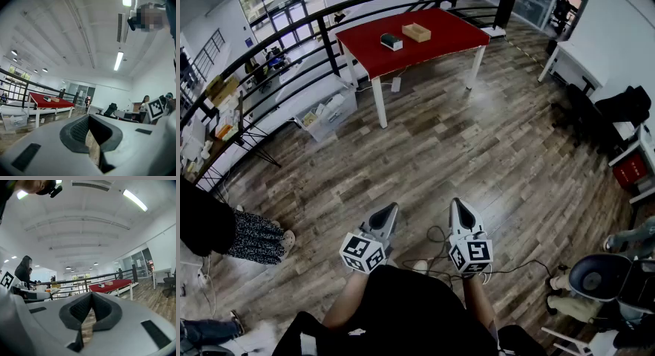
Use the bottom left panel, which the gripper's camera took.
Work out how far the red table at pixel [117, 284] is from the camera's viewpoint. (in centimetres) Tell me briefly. The camera sees the red table at pixel [117, 284] at a depth of 120.9cm.
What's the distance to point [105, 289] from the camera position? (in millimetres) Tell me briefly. In camera coordinates, point [105, 289] has a depth of 1104mm.
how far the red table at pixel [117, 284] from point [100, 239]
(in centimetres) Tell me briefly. The estimated distance from point [100, 239] to the red table at pixel [117, 284] is 371.9cm.
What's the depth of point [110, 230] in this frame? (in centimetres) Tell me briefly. Measured from the camera, point [110, 230] is 274.2cm away.
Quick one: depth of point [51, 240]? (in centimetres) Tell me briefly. Point [51, 240] lies at roughly 293.2cm from the camera.
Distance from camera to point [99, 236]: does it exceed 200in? no
